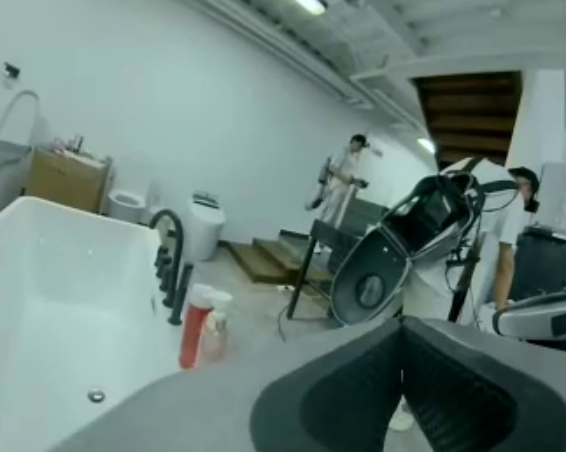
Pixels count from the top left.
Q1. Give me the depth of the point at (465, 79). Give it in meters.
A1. 2.00

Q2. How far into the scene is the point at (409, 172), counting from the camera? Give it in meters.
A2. 4.82

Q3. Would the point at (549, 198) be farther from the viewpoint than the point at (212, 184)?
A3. No

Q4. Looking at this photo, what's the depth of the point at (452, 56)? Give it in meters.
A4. 1.72

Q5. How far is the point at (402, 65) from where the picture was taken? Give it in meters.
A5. 2.29

